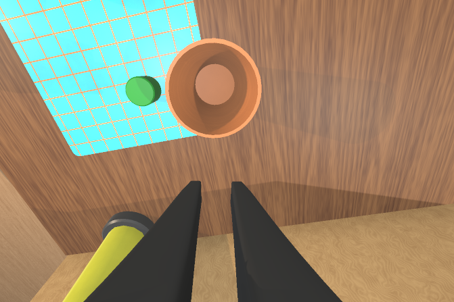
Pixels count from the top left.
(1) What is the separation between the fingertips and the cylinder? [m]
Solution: 0.171
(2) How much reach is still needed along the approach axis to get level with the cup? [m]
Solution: 0.169
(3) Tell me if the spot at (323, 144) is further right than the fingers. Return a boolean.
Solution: True
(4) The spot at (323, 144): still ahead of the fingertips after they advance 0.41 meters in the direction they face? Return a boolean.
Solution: False
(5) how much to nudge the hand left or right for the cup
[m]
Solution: left by 0.005
